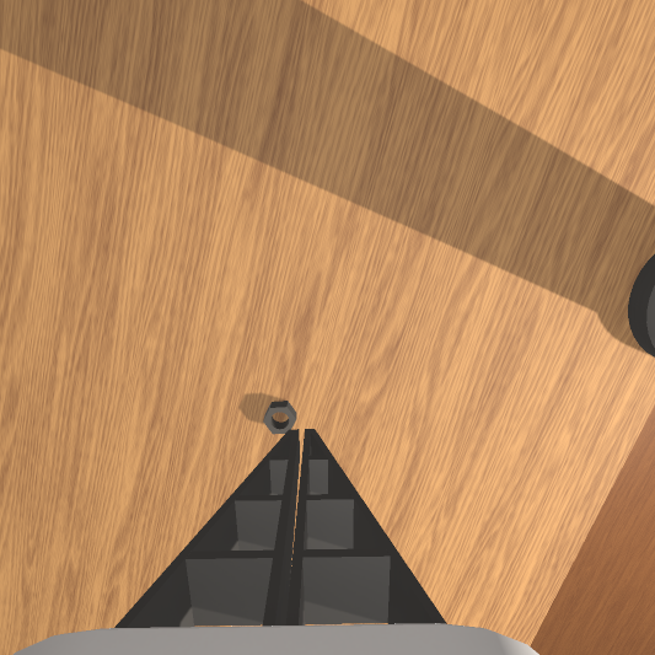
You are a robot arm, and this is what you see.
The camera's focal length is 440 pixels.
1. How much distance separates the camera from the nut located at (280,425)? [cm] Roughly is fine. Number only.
30
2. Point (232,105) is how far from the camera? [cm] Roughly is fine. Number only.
25
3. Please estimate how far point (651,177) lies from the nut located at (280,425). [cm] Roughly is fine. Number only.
28
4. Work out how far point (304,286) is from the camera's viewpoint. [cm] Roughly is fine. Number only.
28
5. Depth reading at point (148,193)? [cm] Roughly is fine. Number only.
26
